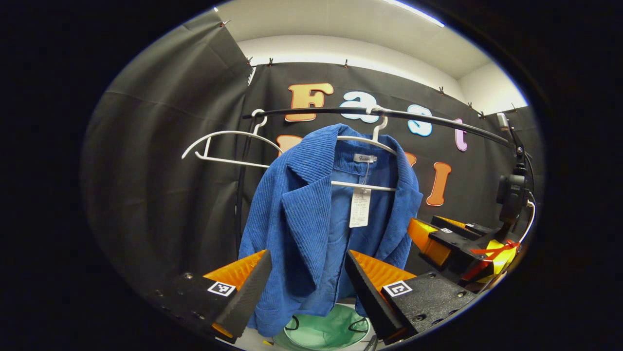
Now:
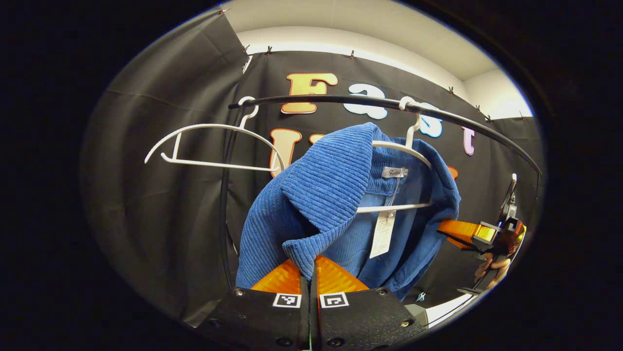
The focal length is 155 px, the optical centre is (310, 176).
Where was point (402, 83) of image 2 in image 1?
[393, 88]
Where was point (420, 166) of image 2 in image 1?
[389, 156]
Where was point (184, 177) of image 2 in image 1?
[201, 178]
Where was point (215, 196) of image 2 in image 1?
[228, 195]
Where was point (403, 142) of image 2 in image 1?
[371, 137]
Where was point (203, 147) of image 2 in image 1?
[217, 152]
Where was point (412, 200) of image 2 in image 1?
[385, 183]
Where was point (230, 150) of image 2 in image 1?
[246, 151]
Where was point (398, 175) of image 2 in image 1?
[368, 161]
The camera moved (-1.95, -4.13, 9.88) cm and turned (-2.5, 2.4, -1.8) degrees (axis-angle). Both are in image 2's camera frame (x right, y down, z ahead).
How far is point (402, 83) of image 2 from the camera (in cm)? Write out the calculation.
In image 1: (393, 88)
Lens distortion: too large to triangulate
Depth by eye ~ 64.1 cm
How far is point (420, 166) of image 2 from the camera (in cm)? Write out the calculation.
In image 1: (389, 156)
Lens distortion: too large to triangulate
Depth by eye ~ 20.5 cm
